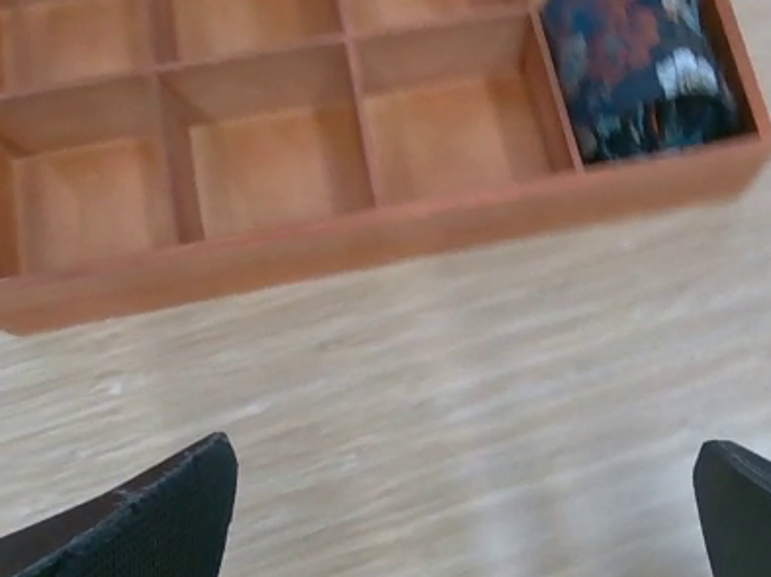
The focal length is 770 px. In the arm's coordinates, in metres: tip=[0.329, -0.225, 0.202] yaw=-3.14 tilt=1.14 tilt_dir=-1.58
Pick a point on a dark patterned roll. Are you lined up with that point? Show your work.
Dark patterned roll: pixel (646, 90)
Going straight down, the gripper lands at: (466, 523)
Offset right in the image ≈ 0.067 m
Offset up in the image ≈ 0.159 m
Image right, in the arm's axes = (cos(yaw), sin(yaw)) = (cos(-3.14), sin(-3.14)) = (-1.000, -0.002)
Image up, in the arm's axes = (-sin(yaw), cos(yaw)) = (0.002, -1.000)
Move = offset right × image right + offset up × image up = 0.067 × (-1.000, -0.002) + 0.159 × (0.002, -1.000) = (-0.067, -0.159) m
Goal = tip + move = (0.329, -0.225) + (-0.067, -0.159) = (0.262, -0.384) m
Length of the move = √((-0.067)² + (-0.159)²) = 0.173 m
Lined up (within 0.02 m)? 0.173 ≥ 0.02, so no
